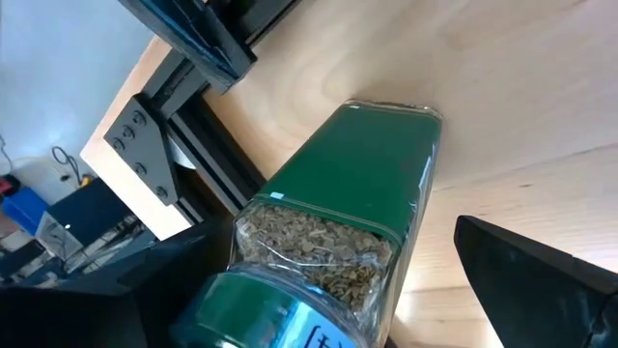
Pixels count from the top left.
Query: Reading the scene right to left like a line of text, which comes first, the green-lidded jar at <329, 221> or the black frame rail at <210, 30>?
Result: the green-lidded jar
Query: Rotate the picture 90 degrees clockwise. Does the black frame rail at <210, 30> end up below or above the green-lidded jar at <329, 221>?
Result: above
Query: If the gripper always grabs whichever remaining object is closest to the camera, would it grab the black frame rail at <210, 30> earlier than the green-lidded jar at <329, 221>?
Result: no
